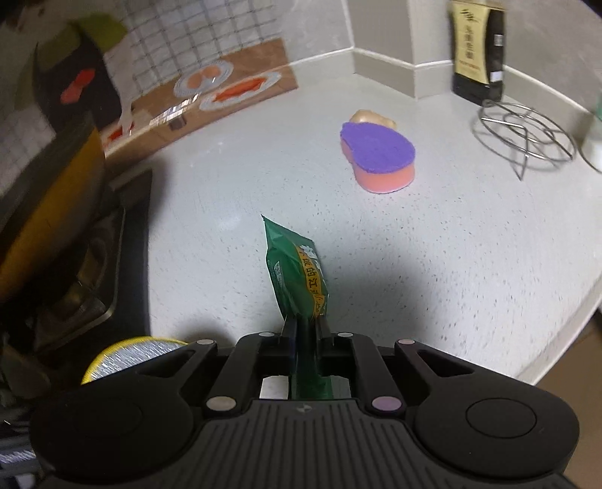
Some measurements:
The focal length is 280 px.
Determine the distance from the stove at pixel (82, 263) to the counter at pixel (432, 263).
~38.8 centimeters.
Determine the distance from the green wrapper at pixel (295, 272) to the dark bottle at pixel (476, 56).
~44.0 centimeters.
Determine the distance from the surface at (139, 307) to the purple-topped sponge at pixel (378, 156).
~28.5 centimeters.
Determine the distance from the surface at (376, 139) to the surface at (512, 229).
~17.0 centimeters.
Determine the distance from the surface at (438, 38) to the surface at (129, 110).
~56.7 centimeters.
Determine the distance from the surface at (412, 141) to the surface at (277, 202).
~18.9 centimeters.
